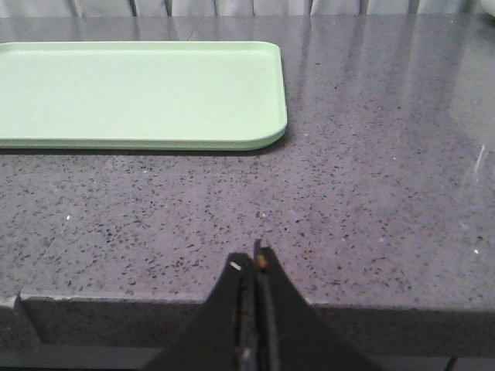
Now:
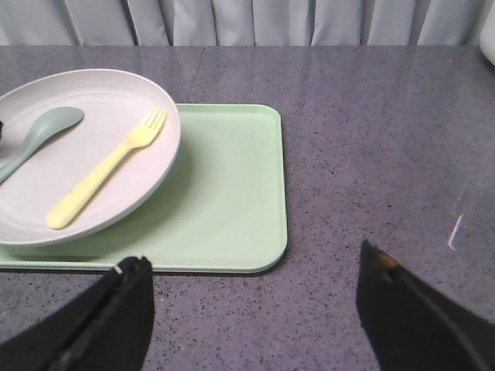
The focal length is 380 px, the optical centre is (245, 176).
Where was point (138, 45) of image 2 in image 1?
[136, 16]
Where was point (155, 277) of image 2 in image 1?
[139, 157]
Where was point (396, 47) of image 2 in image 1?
[396, 15]
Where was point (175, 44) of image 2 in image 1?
[174, 15]
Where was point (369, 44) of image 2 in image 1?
[368, 13]
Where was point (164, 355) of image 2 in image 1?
[143, 211]
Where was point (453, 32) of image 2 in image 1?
[452, 0]
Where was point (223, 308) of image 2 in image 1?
[215, 177]
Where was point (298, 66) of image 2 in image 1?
[297, 26]
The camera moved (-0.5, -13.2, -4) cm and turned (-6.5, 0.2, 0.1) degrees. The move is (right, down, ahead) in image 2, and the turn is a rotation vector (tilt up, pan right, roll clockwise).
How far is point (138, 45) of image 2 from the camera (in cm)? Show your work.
Same point in image 1: (136, 16)
Lens distortion: small
Corrected for the turn = (136, 16) rotated by (6.5, -0.2, -0.1) degrees = (128, -38)
Parallax in y = -38 − 45 = -83 px
Pixels from centre = -38 − 176 = -214 px
Depth = (focal length × move down − pixels from centre × move ahead) ÷ parallax = (380 × (-13.2) − (-214) × (-4)) ÷ (-83) = (-5016 − 856) ÷ (-83) = -5872 ÷ (-83) = 70.7 cm
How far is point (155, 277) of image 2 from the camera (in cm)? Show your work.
Same point in image 1: (139, 157)
Lens distortion: small
Corrected for the turn = (139, 157) rotated by (6.5, -0.2, -0.1) degrees = (136, 113)
Parallax in y = 113 − 277 = -164 px
Pixels from centre = 113 − 176 = -63 px
Depth = (focal length × move down − pixels from centre × move ahead) ÷ parallax = (380 × (-13.2) − (-63) × (-4)) ÷ (-164) = (-5016 − 252) ÷ (-164) = -5268 ÷ (-164) = 32.1 cm
